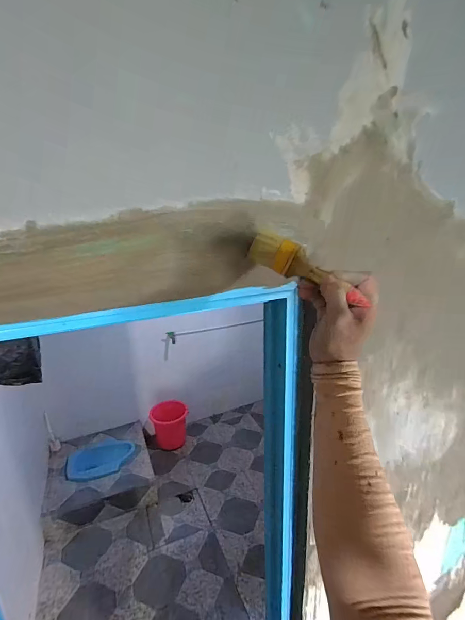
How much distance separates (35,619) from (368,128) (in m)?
2.649

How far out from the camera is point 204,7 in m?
0.400

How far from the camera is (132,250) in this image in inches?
17.07

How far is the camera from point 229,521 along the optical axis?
2.328 m

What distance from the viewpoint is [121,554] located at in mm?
2131

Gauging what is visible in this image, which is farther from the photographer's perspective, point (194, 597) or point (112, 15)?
point (194, 597)

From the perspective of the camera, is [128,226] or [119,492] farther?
[119,492]

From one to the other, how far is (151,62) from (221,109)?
0.330 feet

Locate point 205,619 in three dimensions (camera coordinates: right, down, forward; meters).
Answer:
(-0.142, 1.660, 1.739)

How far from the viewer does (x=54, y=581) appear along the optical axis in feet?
6.464

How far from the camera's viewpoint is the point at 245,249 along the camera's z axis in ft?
1.622

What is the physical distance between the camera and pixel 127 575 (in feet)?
6.551

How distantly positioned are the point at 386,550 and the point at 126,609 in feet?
7.287

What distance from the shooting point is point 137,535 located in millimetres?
2268

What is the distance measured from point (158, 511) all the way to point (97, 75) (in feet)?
9.038

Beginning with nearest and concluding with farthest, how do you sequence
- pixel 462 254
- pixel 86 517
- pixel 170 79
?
pixel 170 79 < pixel 462 254 < pixel 86 517

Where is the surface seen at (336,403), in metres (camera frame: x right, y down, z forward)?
(0.118, 0.106, 0.366)

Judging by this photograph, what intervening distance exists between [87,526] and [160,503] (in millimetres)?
508

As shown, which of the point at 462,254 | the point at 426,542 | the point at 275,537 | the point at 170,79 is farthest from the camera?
the point at 426,542

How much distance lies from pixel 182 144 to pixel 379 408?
652 millimetres

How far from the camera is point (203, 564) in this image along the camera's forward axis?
6.686 ft

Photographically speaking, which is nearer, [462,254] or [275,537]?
[462,254]

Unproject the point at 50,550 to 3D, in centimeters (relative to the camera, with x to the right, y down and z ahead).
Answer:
(-120.3, 158.9, 214.7)
